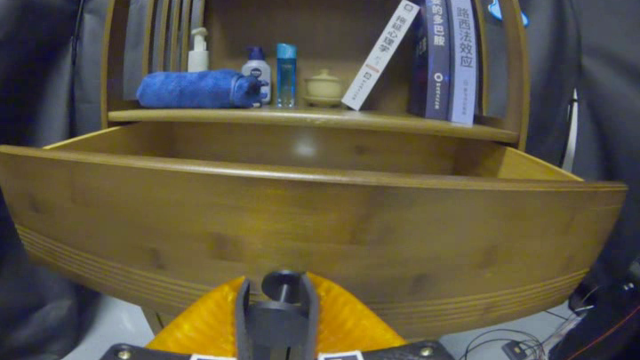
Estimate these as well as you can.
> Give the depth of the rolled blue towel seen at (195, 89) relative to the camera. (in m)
0.336 metres
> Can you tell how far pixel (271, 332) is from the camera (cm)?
11.7 centimetres
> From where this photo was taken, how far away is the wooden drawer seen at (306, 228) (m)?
0.141 metres
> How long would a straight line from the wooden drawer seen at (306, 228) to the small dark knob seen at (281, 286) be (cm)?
4.0 centimetres
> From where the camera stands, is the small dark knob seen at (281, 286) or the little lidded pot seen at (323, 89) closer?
the small dark knob
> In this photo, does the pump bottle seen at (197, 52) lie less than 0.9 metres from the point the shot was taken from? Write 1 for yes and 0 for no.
1
